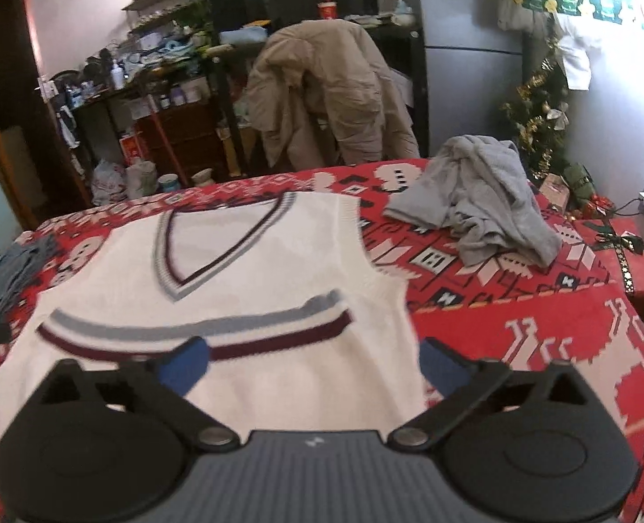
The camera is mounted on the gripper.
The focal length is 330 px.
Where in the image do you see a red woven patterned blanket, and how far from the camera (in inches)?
(527,330), 9 inches
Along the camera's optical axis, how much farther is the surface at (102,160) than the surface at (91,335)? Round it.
~63 inches
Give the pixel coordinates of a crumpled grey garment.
(474,197)
